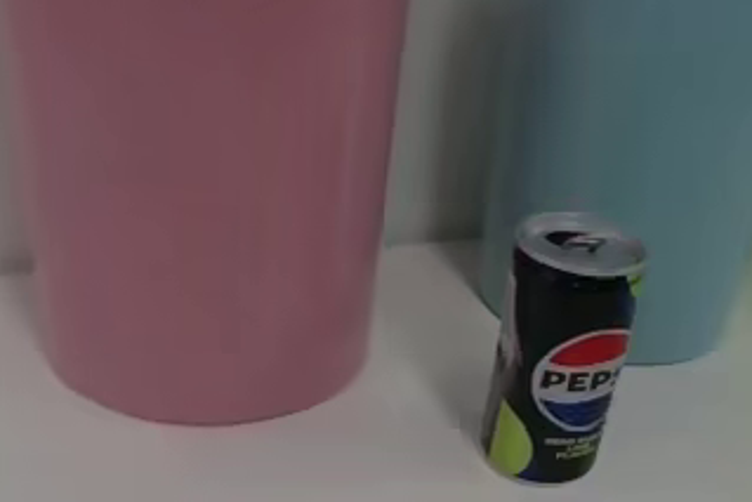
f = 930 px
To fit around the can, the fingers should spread 5.0 cm.
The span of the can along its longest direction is 11.3 cm.
